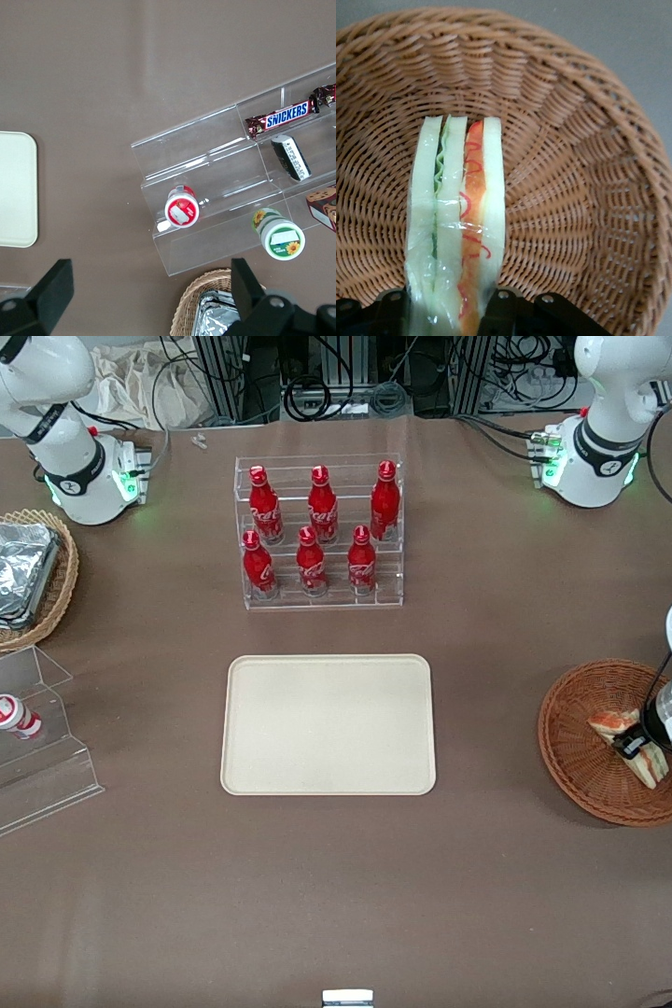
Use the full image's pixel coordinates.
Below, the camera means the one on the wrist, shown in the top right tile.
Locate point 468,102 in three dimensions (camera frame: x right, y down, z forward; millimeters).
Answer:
(-25, -47, 194)

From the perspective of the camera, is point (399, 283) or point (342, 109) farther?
point (399, 283)

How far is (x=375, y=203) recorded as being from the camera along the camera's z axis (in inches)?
7.91

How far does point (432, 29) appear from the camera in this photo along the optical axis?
145mm

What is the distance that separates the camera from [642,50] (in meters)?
0.214

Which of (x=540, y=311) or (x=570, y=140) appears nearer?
(x=540, y=311)

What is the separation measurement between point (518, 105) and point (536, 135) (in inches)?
1.01

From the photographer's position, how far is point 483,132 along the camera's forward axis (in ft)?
0.542

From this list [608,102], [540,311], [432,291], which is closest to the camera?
[540,311]

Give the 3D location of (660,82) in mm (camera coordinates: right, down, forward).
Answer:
(122, -67, 219)

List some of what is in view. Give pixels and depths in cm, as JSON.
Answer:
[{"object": "sandwich", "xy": [456, 231], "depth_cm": 13.5}]

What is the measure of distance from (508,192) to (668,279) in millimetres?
119

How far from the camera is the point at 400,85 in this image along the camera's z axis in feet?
0.595

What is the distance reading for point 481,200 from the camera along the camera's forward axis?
0.469 feet

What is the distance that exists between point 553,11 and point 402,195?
0.178 metres

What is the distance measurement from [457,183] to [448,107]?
0.239 ft

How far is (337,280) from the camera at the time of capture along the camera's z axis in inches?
8.22

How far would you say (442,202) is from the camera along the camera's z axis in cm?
14.0
